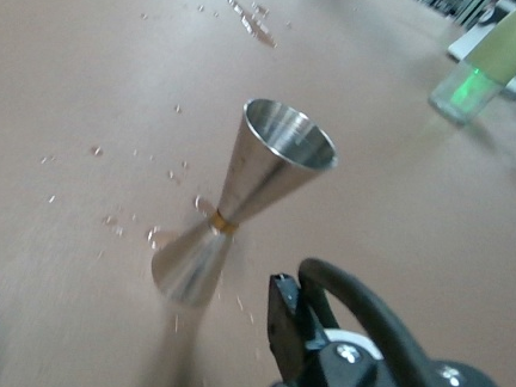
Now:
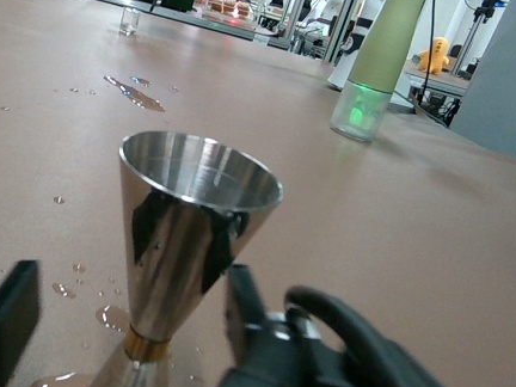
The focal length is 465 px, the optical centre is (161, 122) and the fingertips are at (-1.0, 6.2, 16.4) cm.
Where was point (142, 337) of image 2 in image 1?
[223, 218]
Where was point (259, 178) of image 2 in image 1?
[325, 149]
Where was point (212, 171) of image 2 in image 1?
[297, 134]
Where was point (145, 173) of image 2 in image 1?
[253, 125]
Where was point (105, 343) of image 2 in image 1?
[194, 218]
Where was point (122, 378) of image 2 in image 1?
[203, 237]
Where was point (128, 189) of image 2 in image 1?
[241, 133]
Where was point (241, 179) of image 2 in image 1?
[314, 145]
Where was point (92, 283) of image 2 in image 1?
[193, 178]
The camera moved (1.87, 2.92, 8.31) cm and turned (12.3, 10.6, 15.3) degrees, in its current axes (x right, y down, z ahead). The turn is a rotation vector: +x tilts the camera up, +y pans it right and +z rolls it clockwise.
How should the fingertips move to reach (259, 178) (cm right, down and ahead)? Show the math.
Same point in image 1: (325, 149)
Lens distortion: small
With the camera's turn undone = (325, 149) rotated by (-12.3, -10.6, -15.3) degrees = (251, 214)
Disparity in y = 214 - 178 = 36 px
Pixels from centre = 214 - 122 = 92 px
Depth = (focal length * move down - pixels from centre * move ahead) / disparity = (465 * 2.92 - 92 * 8.31) / 36 = (1357.8 - 764.52) / 36 = 593.28 / 36 = 16.5 cm
Right of the camera = (x - centre x) * depth / focal length = (259 - 161) * 16.5 / 465 = 3.5 cm
Down from the camera = (y - centre y) * depth / focal length = (178 - 122) * 16.5 / 465 = 2.0 cm
From the fingertips = (right, down, depth) - fingertips = (3.5, 2.0, 16.5) - (-1.0, 6.2, 16.4) = (4.5, -4.2, 0.1) cm
Would closing now pinch that exact spot? no
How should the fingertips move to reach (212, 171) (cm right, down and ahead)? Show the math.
Same point in image 1: (297, 134)
Lens distortion: small
With the camera's turn undone = (297, 134) rotated by (-12.3, -10.6, -15.3) degrees = (222, 208)
Disparity in y = 208 - 171 = 37 px
Pixels from centre = 208 - 122 = 86 px
Depth = (focal length * move down - pixels from centre * move ahead) / disparity = (465 * 2.92 - 86 * 8.31) / 37 = (1357.8 - 714.66) / 37 = 643.14 / 37 = 17.4 cm
Right of the camera = (x - centre x) * depth / focal length = (212 - 161) * 17.4 / 465 = 1.9 cm
Down from the camera = (y - centre y) * depth / focal length = (171 - 122) * 17.4 / 465 = 1.8 cm
From the fingertips = (right, down, depth) - fingertips = (1.9, 1.8, 17.4) - (-1.0, 6.2, 16.4) = (2.9, -4.4, 1.0) cm
Would closing now pinch that exact spot? no
